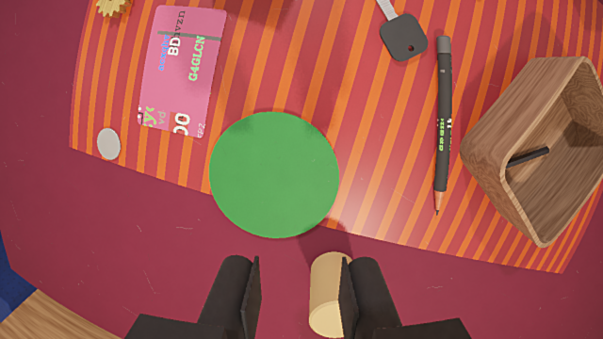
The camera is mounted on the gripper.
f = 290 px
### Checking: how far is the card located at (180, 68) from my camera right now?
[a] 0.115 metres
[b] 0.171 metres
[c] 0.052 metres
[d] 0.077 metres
b

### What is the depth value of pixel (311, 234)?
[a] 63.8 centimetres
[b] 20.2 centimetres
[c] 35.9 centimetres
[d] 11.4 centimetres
b

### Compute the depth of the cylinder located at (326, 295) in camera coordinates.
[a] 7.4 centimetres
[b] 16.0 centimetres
b

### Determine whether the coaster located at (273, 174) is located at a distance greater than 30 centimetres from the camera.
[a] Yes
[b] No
b

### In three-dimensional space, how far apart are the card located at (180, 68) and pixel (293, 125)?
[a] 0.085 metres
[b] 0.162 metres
a

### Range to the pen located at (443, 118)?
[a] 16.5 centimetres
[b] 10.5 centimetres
a

